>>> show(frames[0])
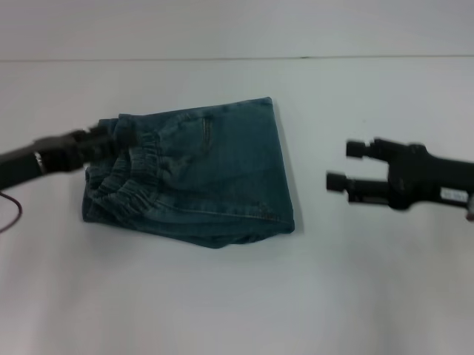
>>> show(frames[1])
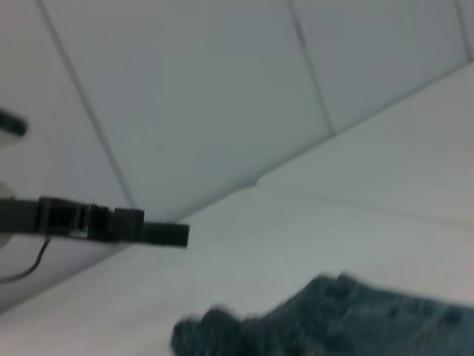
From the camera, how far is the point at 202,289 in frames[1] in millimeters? Around 656mm
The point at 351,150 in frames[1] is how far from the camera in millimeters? Around 940mm
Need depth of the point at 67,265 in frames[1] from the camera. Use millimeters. Around 851mm
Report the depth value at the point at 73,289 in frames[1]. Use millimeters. Around 790mm
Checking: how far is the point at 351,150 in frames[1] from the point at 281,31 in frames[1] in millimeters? Around 229mm
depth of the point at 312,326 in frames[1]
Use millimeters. Around 511mm
